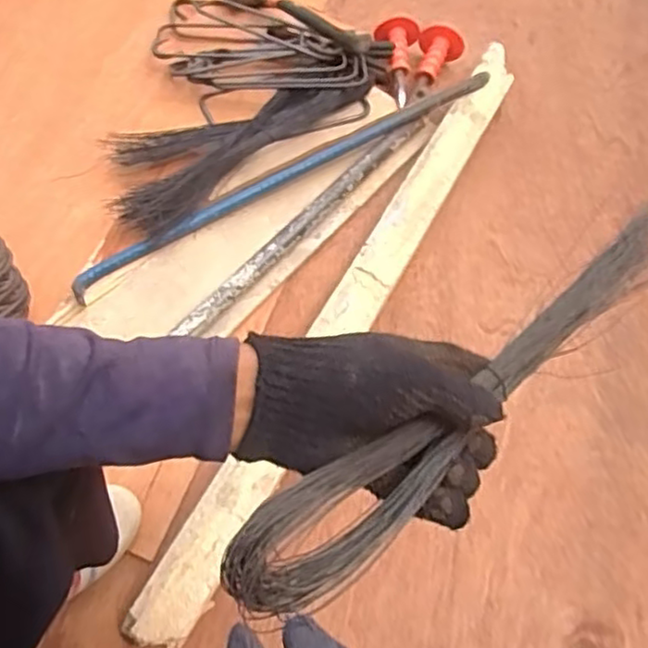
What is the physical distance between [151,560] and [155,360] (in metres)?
0.510

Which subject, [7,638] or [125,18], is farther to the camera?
[125,18]

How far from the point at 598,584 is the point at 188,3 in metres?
1.090

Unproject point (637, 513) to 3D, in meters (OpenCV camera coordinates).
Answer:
(0.364, 0.221, 0.897)

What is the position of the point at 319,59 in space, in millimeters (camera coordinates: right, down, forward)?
(-9, -430, 1065)

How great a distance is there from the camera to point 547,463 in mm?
892

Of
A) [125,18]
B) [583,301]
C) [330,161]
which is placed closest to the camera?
[583,301]

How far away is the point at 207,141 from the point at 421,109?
0.351 meters

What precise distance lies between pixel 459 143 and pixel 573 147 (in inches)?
9.38

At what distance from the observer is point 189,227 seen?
0.925 meters

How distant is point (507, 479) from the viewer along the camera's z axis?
0.866 meters

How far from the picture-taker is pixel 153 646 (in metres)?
0.730

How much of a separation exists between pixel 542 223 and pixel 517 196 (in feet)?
0.187

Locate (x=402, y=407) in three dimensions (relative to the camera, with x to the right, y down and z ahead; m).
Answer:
(0.037, 0.041, 0.353)

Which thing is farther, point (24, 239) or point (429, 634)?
point (24, 239)

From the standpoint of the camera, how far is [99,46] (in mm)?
1123

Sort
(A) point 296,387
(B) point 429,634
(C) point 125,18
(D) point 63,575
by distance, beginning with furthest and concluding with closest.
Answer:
(C) point 125,18 > (B) point 429,634 > (D) point 63,575 > (A) point 296,387

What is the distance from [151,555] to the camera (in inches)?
30.15

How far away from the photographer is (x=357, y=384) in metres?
0.340

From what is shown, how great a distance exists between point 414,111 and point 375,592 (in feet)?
2.311

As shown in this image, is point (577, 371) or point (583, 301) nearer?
point (583, 301)

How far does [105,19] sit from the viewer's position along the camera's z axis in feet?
3.803

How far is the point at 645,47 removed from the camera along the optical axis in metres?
1.363
